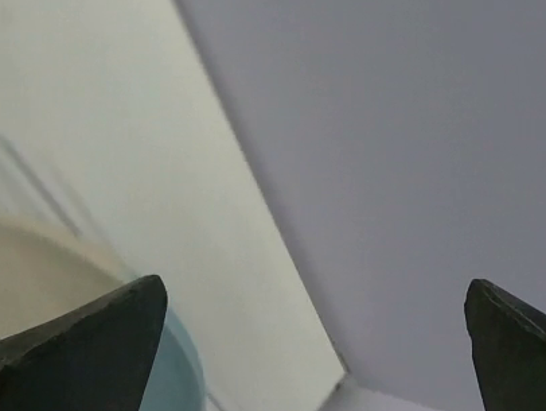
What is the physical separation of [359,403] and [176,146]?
40.5 centimetres

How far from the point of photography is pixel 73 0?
441 millimetres

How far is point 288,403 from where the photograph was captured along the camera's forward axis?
612 mm

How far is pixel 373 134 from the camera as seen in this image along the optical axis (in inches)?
16.97

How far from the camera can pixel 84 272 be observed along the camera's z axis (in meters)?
0.283

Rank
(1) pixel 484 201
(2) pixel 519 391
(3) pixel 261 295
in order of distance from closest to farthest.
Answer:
(2) pixel 519 391
(1) pixel 484 201
(3) pixel 261 295

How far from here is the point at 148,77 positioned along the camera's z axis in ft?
1.590

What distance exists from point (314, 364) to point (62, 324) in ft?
1.848

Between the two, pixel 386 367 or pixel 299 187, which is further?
pixel 386 367

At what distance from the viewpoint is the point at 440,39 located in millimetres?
346

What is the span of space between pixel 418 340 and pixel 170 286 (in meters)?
0.262

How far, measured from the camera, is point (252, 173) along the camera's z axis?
0.563 m

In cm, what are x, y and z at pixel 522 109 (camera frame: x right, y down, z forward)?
(16.3, -6.3, 33.2)

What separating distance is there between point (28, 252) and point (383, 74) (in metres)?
0.264

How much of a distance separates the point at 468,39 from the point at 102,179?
1.016 ft

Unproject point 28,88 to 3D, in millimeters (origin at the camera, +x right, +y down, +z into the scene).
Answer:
(-183, -88, 423)

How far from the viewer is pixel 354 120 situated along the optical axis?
17.24 inches

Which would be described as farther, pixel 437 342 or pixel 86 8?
pixel 437 342

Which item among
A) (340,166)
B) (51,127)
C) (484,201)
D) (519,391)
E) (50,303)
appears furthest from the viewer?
(340,166)

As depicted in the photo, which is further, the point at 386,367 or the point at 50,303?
the point at 386,367

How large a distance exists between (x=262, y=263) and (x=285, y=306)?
63 mm

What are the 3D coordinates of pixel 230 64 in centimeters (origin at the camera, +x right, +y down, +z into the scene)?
(-3.8, -13.1, 50.3)

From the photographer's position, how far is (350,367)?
0.671 meters
